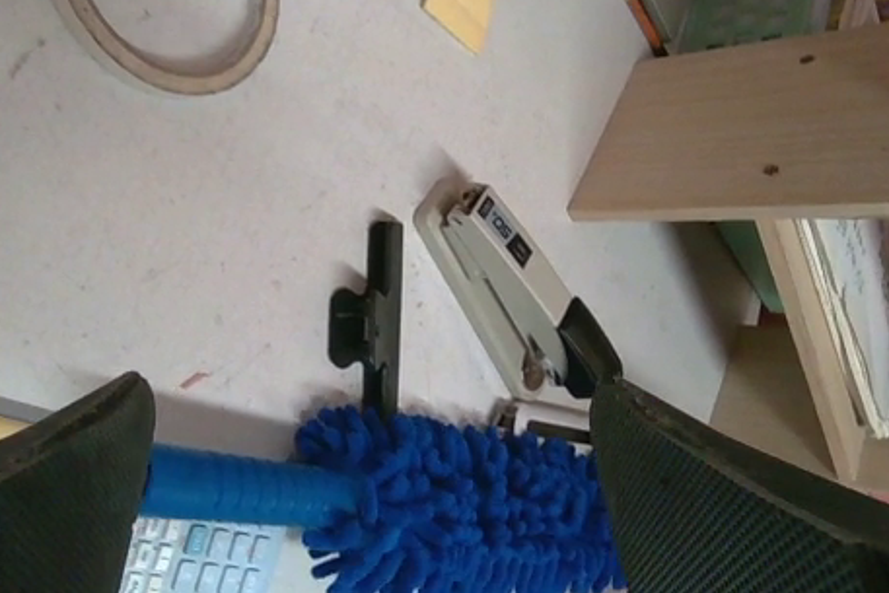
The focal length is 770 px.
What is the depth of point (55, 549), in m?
0.104
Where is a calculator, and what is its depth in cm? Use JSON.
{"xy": [195, 582], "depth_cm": 28.3}
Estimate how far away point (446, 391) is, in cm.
41.0
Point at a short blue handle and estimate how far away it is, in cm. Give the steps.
Position in the image: (191, 485)
Edge pixels: (247, 522), (255, 460)
Size in the image = √((255 − 247)² + (522 − 460)²) = 63 px
True size ≈ 2.1 cm
Distance from the camera = focal length × true size ÷ size in the image = 770 × 2.1 ÷ 63 = 25.7 cm
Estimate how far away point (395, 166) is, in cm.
37.3
